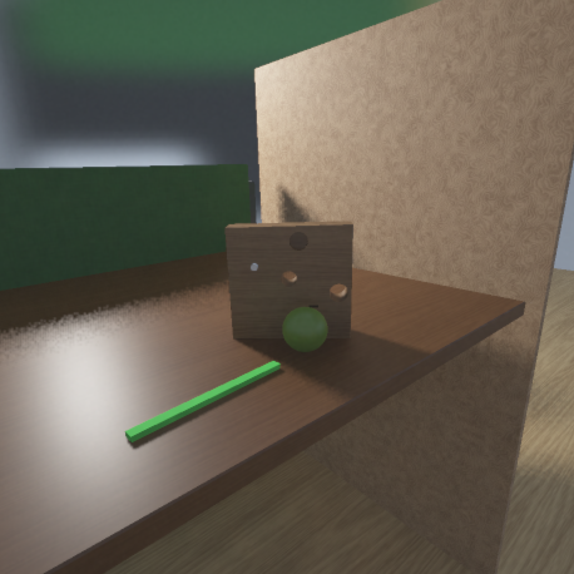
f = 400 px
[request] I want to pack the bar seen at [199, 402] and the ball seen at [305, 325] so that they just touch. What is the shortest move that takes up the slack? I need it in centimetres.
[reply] 3.8
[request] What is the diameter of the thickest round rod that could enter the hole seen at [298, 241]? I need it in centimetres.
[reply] 2.8
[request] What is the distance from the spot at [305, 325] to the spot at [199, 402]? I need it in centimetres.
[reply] 18.2
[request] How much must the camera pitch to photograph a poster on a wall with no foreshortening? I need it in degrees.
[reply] 16
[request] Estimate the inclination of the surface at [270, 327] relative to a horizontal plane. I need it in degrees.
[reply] 90
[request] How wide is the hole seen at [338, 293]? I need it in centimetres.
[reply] 2.9
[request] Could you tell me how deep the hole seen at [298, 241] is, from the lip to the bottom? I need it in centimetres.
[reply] 1.2
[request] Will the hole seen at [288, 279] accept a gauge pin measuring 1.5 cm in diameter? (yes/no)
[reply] yes
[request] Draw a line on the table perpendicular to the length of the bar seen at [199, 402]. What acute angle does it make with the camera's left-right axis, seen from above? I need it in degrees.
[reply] 44
